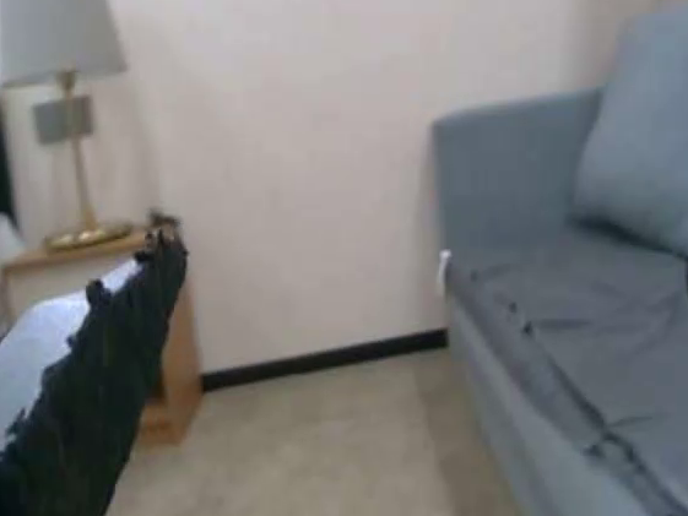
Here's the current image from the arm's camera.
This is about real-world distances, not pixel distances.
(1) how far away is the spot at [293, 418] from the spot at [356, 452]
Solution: My estimate is 0.29 m.
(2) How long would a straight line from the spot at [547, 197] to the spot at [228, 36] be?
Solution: Best guess: 1.05 m.
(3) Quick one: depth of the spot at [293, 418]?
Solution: Around 1.72 m.
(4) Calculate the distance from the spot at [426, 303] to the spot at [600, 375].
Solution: My estimate is 1.22 m.
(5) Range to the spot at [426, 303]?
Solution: Its depth is about 1.98 m.
